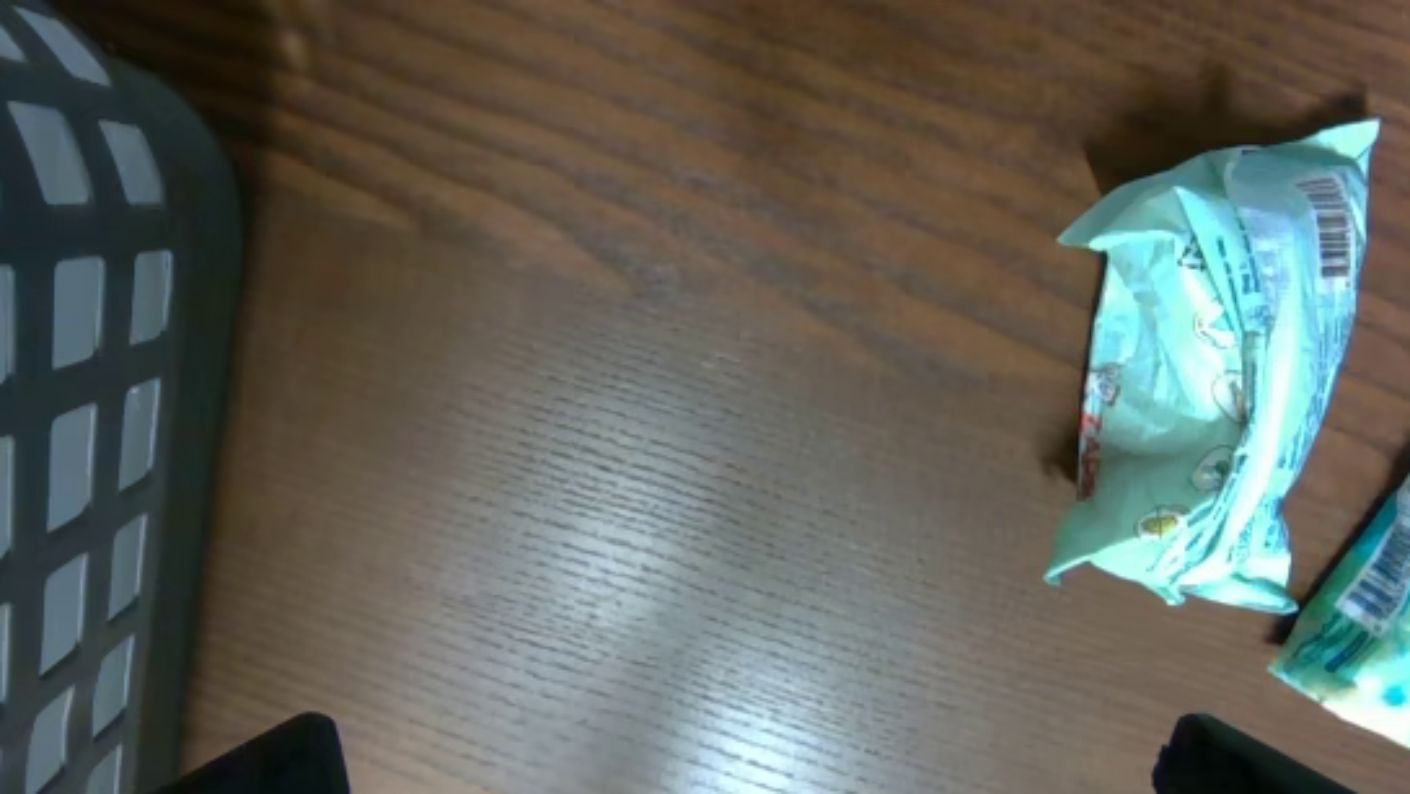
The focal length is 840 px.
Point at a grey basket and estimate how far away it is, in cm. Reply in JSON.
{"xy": [76, 208], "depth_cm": 15.9}
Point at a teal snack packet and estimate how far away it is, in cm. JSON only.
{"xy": [1232, 236], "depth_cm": 18.2}
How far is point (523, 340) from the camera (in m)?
0.240
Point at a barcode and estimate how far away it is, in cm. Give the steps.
Location: (1323, 190)
Edges: (1317, 178), (1346, 277)
Apparent span = √((1346 − 1317)² + (277 − 178)²) = 103 px
Real span ≈ 2.4 cm
Depth = focal length × real span ÷ apparent span = 840 × 2.4 ÷ 103 = 19.6 cm
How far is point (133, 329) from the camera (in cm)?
18.4
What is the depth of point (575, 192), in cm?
22.7
